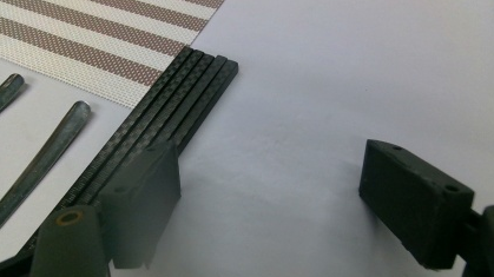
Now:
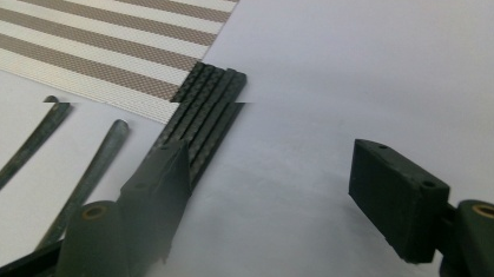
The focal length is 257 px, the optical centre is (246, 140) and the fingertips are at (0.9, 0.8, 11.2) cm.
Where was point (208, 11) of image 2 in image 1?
out of view
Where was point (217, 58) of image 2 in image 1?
[206, 45]
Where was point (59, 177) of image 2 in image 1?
[2, 163]
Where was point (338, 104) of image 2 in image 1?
[331, 98]
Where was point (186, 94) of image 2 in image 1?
[170, 81]
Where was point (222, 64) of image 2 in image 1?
[212, 51]
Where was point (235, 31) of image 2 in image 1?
[227, 20]
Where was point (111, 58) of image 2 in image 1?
[86, 37]
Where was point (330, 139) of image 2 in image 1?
[319, 134]
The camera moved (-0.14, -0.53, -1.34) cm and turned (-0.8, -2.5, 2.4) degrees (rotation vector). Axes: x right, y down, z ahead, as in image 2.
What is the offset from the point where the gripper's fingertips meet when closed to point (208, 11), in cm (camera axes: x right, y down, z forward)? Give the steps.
Match in image 1: out of view, so can't triangulate
Depth by eye ≈ 17.8 cm
Right of the camera = (x − centre x) × depth ÷ focal length = (208 − 246) × 17.8 ÷ 257 = -2.6 cm
Down from the camera = (y − centre y) × depth ÷ focal length = (11 − 140) × 17.8 ÷ 257 = -8.9 cm
From the fingertips = (right, down, depth) − fingertips = (-2.6, -8.9, 17.8) − (0.9, 0.8, 11.2) = (-3.5, -9.7, 6.6) cm
Between the fingers? no
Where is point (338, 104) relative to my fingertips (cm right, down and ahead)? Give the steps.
Match in image 1: (331, 98)
Lens distortion: small
Without the rotation = (331, 98) rotated by (0.8, 2.5, -2.4) degrees = (342, 90)
Parallax in y = 90 − 104 = -14 px
Pixels from centre = 90 − 140 = -50 px
Depth = (focal length × move down − pixels from centre × move ahead) ÷ parallax = (257 × (-0.53) − (-50) × (-1.34)) ÷ (-14) = (-136.21 − 67) ÷ (-14) = -203.21 ÷ (-14) = 14.5 cm
Right of the camera = (x − centre x) × depth ÷ focal length = (338 − 246) × 14.5 ÷ 257 = 5.2 cm
Down from the camera = (y − centre y) × depth ÷ focal length = (104 − 140) × 14.5 ÷ 257 = -2.0 cm
From the fingertips = (right, down, depth) − fingertips = (5.2, -2.0, 14.5) − (0.9, 0.8, 11.2) = (4.3, -2.8, 3.3) cm
Between the fingers? no
